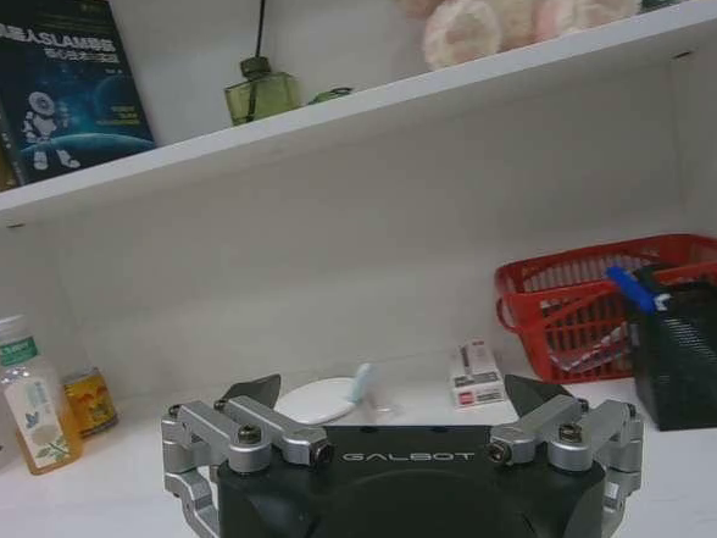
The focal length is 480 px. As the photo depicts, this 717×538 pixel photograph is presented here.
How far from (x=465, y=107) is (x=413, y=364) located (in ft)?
1.132

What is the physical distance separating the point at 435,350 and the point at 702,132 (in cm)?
41.8

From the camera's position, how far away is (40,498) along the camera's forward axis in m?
0.543

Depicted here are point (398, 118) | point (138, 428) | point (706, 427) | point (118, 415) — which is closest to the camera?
point (706, 427)

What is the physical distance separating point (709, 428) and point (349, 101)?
1.351 ft

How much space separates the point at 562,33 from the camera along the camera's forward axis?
1.395 ft

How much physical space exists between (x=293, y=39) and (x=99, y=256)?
0.455m

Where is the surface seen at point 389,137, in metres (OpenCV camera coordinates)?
(0.042, -0.177, 0.648)

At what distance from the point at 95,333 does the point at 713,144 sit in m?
0.905

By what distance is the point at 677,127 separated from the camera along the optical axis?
576 mm

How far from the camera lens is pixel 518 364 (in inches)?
23.28

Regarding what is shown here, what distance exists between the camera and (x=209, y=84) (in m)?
0.681

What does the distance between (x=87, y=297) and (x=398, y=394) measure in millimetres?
547

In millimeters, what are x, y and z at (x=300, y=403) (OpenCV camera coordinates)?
(-48, 112, 401)

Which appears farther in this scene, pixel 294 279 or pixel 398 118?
pixel 294 279

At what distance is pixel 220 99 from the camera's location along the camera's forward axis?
2.242 feet

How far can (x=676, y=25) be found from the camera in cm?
36.7

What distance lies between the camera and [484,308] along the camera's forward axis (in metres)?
0.671

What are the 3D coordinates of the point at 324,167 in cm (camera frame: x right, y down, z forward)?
(-4.7, -14.1, 67.6)

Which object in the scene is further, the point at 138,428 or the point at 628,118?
the point at 138,428

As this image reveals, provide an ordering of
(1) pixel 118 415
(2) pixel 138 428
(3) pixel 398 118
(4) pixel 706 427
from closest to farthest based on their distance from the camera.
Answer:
(4) pixel 706 427
(3) pixel 398 118
(2) pixel 138 428
(1) pixel 118 415

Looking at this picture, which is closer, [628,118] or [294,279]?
[628,118]

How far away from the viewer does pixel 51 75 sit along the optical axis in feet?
1.982
